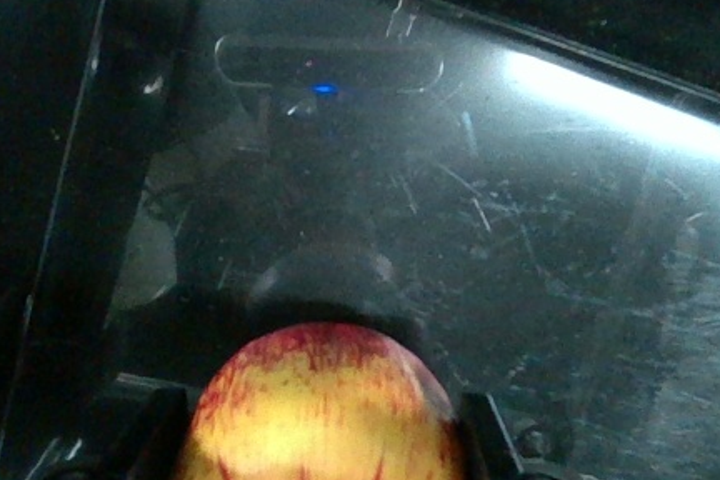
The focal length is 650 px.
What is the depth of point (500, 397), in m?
0.186
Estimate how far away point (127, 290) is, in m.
0.179
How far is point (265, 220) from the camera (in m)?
0.175
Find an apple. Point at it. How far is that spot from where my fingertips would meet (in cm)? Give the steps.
Where the fingertips would meet: at (321, 441), depth ~ 16.4 cm
Apple: at (317, 477), depth ~ 12.1 cm
Forward = object depth - fingertip depth = 12.1 - 16.4 = -4.3 cm
Right of the fingertips ~ 0.2 cm
Down from the fingertips ~ -0.9 cm
Distance = sqrt(forward**2 + right**2 + down**2) = sqrt((-4.3)**2 + 0.2**2 + (-0.9)**2) = 4.4 cm
